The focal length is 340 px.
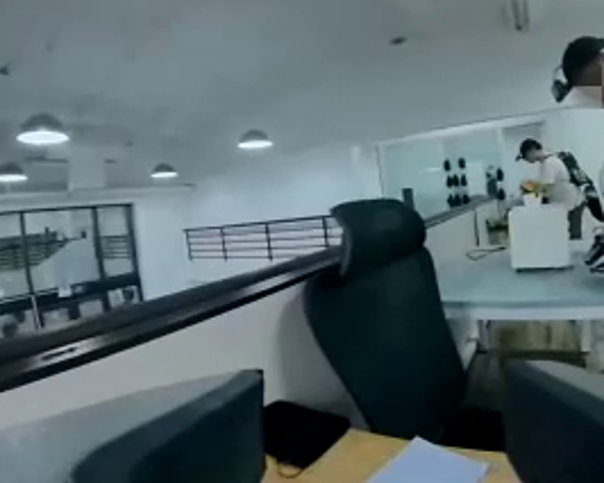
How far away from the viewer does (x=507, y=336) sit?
225.8cm

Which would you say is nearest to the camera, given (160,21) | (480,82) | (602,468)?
(602,468)

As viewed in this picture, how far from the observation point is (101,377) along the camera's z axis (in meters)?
0.436

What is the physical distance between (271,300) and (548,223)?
1.184m

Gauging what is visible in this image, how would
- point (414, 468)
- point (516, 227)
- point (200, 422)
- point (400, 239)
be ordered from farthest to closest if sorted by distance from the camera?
point (516, 227) > point (400, 239) > point (414, 468) > point (200, 422)

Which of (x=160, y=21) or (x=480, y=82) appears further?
(x=480, y=82)

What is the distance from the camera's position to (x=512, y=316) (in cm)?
102.0

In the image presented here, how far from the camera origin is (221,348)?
59.9 centimetres

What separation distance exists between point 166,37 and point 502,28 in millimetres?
4429

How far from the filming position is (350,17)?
11.937 feet

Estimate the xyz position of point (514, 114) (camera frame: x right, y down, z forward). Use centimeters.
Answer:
(285.5, -173.1, 386.6)

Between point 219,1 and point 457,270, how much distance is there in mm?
3590

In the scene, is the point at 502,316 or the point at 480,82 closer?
the point at 502,316

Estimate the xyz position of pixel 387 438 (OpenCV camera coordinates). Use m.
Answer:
(0.129, 0.334, 0.526)

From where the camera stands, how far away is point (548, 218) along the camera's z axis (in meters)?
1.174

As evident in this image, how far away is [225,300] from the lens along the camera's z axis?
625mm

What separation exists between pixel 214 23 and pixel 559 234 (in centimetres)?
412.5

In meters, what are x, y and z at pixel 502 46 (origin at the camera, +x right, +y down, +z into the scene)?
(2.639, -2.659, 3.642)

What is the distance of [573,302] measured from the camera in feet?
2.866

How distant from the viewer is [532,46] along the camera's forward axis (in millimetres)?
3431

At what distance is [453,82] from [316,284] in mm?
4683

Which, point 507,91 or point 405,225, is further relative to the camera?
point 507,91

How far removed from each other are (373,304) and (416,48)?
4.848 meters
